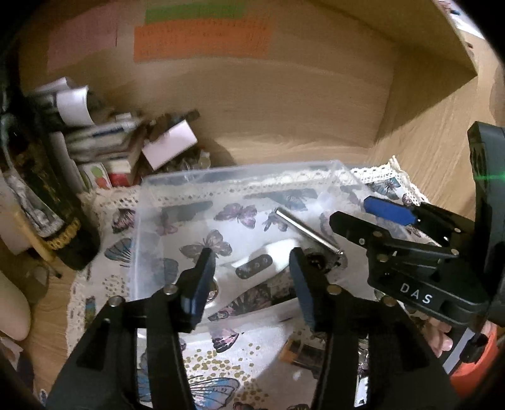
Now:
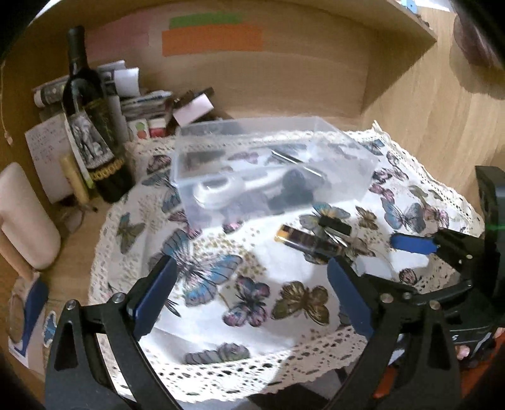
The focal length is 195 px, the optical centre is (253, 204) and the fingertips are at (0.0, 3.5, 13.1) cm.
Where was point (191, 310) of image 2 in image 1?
out of view
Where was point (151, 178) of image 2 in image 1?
[115, 247]
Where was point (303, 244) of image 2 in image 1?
[314, 362]
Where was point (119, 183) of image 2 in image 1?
[78, 247]
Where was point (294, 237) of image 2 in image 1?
[303, 353]
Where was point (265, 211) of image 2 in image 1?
[267, 317]
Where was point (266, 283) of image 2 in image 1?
[268, 408]
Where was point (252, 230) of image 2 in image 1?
[251, 346]
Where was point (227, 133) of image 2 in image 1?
[215, 180]
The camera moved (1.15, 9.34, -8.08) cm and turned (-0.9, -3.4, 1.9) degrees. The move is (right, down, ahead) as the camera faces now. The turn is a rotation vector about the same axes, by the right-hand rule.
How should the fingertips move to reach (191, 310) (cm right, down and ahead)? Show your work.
In image 1: out of view, so can't triangulate
Depth by eye ≈ 14.9 cm
Right of the camera ≈ -5.5 cm
Down from the camera ≈ 9.6 cm
Offset = (right, down, depth) - fingertips = (-5.5, 9.6, 14.9) - (0.0, 3.5, 13.1) = (-5.5, 6.1, 1.8) cm
Would the fingertips close on that exact spot? no
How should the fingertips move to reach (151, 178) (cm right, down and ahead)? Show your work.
In image 1: (115, 247)
Lens distortion: too large to triangulate
Depth by eye ≈ 27.5 cm
Right of the camera ≈ -16.1 cm
Down from the camera ≈ -4.0 cm
Offset = (right, down, depth) - fingertips = (-16.1, -4.0, 27.5) - (0.0, 3.5, 13.1) = (-16.1, -7.5, 14.4) cm
Would the fingertips close on that exact spot? no
